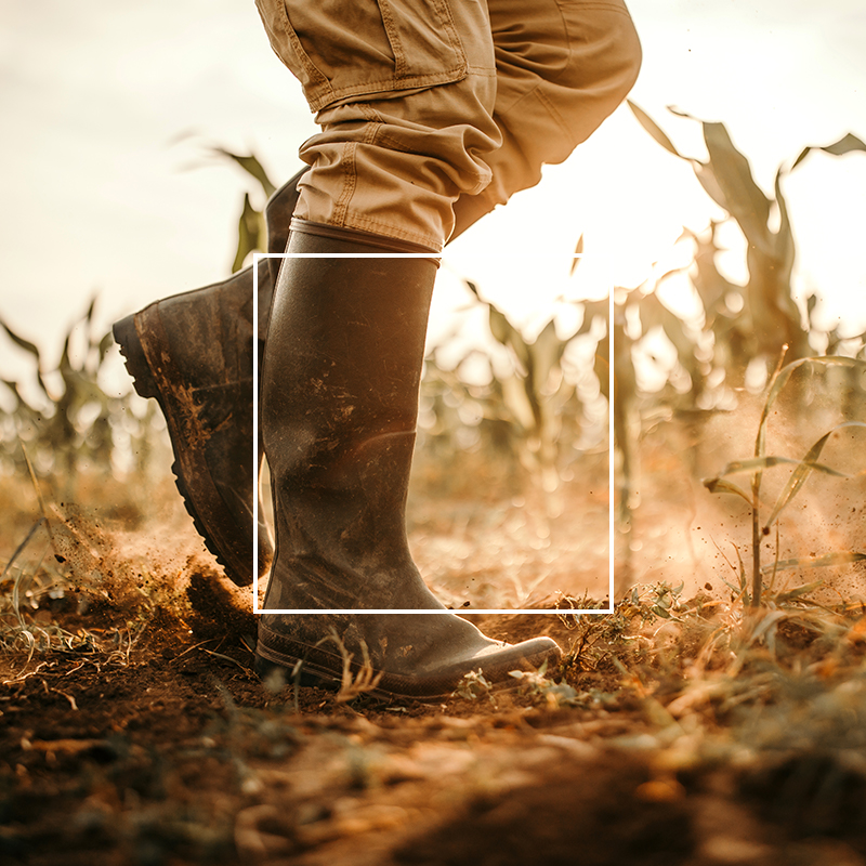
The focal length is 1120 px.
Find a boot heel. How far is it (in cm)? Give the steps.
Pixel: (134, 356)
Edges: (121, 318), (149, 396)
Size in pixels = √((149 − 121)² + (396 − 318)²) = 83 px
Real size ≈ 8.5 cm
Depth = focal length × real size ÷ size in pixels = 1120 × 8.5 ÷ 83 = 114.7 cm
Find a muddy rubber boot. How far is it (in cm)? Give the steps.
Pixel: (354, 476)
Edges: (322, 226), (383, 694)
Size in pixels = √((383 − 322)² + (694 − 226)²) = 472 px
Real size ≈ 42.6 cm
Depth = focal length × real size ÷ size in pixels = 1120 × 42.6 ÷ 472 = 101.1 cm
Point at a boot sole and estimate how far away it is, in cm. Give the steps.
Pixel: (388, 682)
Edges: (256, 671), (556, 658)
Size in pixels = √((556 − 256)² + (671 − 658)²) = 300 px
Real size ≈ 26.8 cm
Depth = focal length × real size ÷ size in pixels = 1120 × 26.8 ÷ 300 = 100.1 cm
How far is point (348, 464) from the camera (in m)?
1.011
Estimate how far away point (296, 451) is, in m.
1.011
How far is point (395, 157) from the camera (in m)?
0.966
